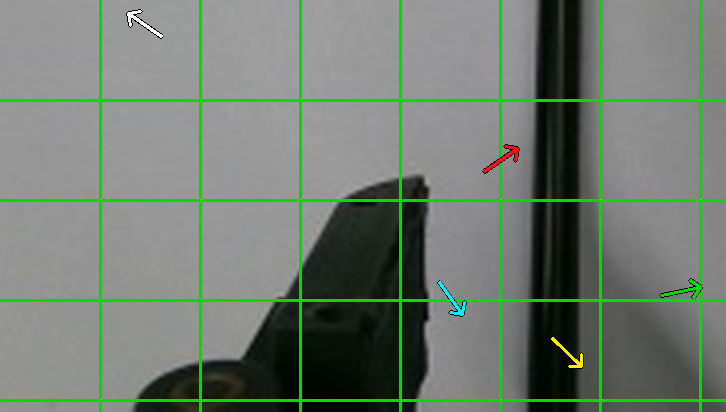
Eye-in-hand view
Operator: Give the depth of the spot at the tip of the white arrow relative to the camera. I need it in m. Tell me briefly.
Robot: That's 0.165 metres.
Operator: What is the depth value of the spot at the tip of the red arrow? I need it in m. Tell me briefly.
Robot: That's 0.139 metres.
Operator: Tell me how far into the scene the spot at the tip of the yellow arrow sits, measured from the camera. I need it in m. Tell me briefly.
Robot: Its depth is about 0.128 metres.
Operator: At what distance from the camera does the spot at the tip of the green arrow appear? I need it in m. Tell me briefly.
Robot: The spot at the tip of the green arrow sits about 0.126 metres away.
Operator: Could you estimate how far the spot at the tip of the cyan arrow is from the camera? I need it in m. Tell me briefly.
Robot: 0.135 metres.
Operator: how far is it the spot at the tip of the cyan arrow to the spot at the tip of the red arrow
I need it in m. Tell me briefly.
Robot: Looks like 0.028 metres.
